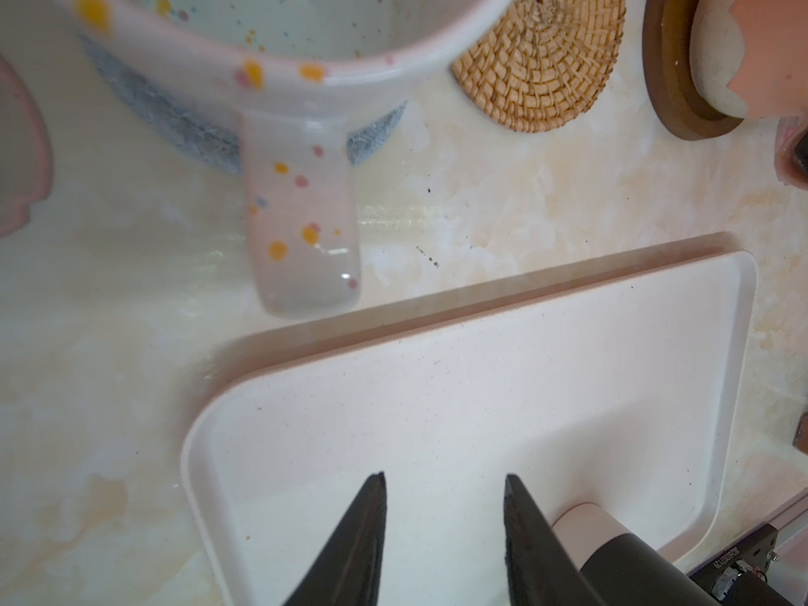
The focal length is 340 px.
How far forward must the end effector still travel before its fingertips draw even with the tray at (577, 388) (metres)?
0.112m.
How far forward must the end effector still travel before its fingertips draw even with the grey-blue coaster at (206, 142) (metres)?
0.065m.
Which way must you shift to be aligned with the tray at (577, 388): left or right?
Right.
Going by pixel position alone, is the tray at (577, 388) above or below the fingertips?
Above.
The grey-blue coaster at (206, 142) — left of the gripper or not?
Yes.
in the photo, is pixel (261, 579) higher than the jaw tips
No.
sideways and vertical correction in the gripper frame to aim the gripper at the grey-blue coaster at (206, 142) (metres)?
Left: 0.082m; up: 0.080m.
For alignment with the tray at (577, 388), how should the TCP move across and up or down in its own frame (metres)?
Right: 0.087m; down: 0.063m.
